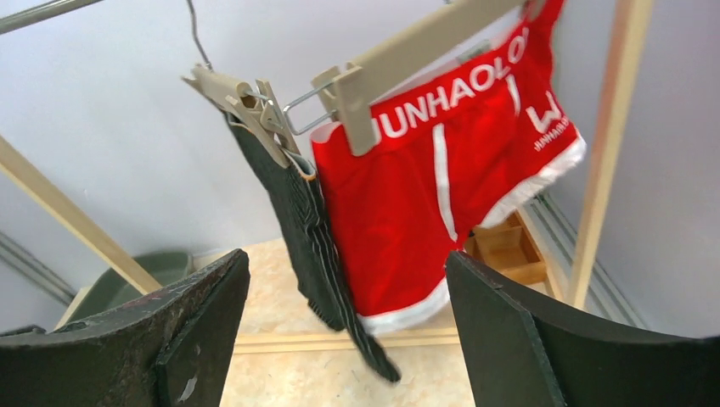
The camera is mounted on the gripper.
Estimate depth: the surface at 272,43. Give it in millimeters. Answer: Around 612 millimeters
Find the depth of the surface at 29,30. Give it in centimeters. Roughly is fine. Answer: Around 58 centimeters
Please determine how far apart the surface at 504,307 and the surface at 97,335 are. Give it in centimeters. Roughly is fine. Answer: Around 9 centimeters
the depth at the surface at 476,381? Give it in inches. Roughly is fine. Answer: Around 4 inches
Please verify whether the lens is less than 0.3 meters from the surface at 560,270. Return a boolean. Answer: False
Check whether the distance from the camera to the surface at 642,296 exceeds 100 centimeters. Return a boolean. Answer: False
